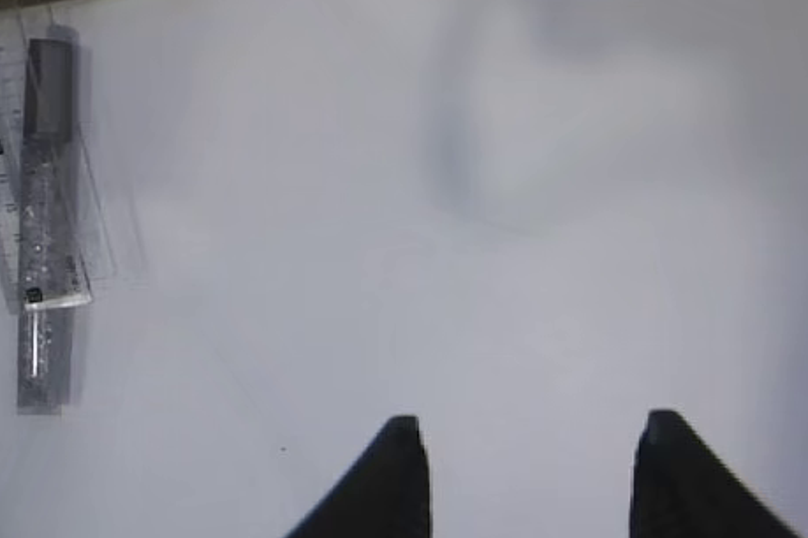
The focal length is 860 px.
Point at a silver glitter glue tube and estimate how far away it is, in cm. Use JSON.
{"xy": [46, 176], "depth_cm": 28.9}
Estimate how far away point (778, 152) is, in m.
0.277
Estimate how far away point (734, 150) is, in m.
0.278
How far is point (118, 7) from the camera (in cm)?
28.7
